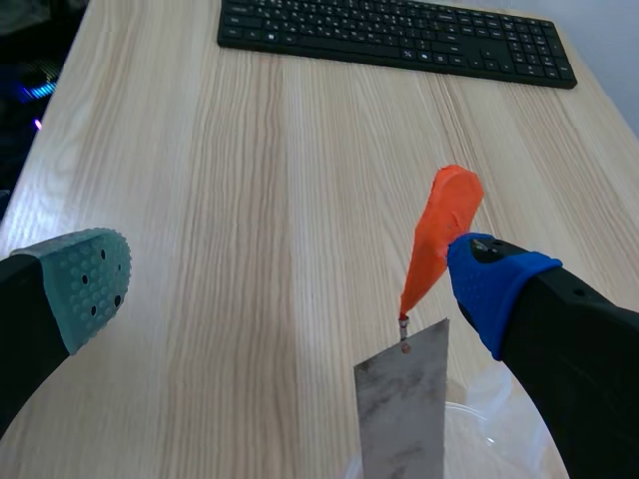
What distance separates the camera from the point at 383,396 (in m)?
0.14

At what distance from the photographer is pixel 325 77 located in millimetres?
406

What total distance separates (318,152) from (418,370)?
0.803ft

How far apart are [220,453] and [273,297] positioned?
0.326 ft

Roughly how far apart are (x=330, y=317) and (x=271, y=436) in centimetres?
8.3

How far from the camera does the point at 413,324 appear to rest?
0.28m

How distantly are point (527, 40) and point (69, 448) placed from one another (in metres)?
0.59

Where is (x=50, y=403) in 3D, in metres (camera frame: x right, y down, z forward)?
(-0.156, 0.094, 0.219)

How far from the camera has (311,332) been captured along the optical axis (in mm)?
264

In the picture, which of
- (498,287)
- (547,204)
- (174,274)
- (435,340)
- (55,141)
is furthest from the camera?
(547,204)

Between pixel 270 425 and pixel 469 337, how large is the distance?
15.0 cm

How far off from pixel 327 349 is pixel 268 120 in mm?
216

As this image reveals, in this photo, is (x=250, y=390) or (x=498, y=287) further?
(x=250, y=390)

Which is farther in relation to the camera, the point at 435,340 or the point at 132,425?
the point at 132,425

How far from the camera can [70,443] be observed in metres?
0.21

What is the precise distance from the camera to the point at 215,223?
0.30 metres

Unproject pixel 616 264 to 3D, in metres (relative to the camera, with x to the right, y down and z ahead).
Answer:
(0.253, 0.024, 0.334)

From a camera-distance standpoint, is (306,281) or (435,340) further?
(306,281)

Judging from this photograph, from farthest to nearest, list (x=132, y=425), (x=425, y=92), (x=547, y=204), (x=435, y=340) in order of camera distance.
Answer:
1. (x=425, y=92)
2. (x=547, y=204)
3. (x=132, y=425)
4. (x=435, y=340)

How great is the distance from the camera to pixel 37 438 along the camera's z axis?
8.24 inches

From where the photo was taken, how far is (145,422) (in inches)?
8.71

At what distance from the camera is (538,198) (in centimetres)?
36.1

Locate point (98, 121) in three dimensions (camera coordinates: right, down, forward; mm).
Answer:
(-194, -100, 330)
